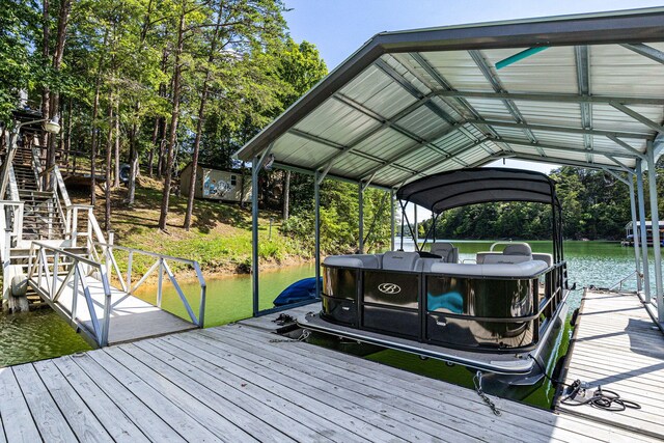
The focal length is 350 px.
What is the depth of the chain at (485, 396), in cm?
291.0
